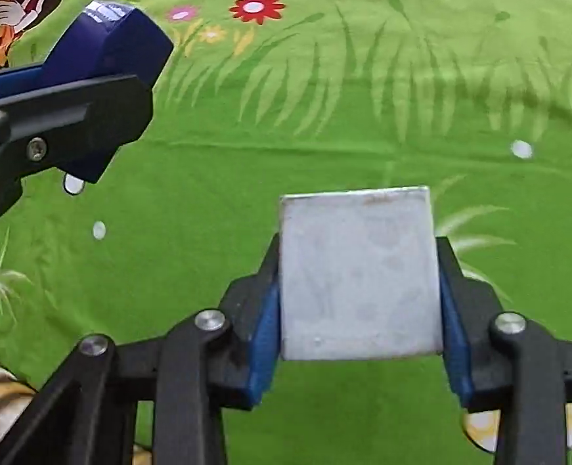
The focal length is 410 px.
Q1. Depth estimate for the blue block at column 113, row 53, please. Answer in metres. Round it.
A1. 0.10 m

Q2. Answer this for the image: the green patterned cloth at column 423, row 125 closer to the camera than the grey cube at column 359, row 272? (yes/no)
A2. No

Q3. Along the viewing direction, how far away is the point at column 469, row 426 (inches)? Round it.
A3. 6 in

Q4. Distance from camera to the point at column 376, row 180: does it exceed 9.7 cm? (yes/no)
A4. Yes

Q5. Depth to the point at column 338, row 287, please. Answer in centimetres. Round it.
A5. 10 cm

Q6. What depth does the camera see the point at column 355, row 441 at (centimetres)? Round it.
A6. 16 cm

